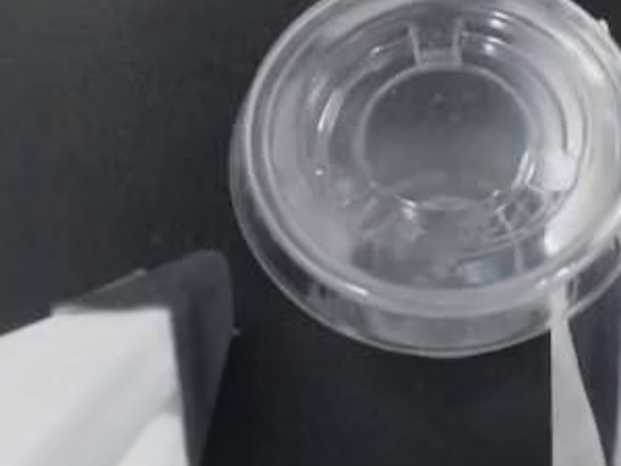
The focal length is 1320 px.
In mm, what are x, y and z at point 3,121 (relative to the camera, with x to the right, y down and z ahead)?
(-40, -15, 177)

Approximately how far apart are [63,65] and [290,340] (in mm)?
51

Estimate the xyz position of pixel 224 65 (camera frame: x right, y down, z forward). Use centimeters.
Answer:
(-1.1, -2.2, 17.6)

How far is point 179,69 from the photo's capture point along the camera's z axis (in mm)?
177

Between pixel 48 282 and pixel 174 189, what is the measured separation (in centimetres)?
1.9

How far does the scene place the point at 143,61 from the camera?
0.584 feet

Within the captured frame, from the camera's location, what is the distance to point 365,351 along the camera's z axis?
0.517 feet

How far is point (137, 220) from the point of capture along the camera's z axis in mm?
168

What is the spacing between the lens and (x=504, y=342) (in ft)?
0.495

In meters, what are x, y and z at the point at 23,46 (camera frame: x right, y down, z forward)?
(-0.038, -0.025, 0.181)

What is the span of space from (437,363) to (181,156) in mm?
43

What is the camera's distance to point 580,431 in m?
0.150

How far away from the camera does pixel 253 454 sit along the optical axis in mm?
154

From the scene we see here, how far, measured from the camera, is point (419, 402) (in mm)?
154

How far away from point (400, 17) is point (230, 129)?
0.033 m

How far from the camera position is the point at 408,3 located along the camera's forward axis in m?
0.148
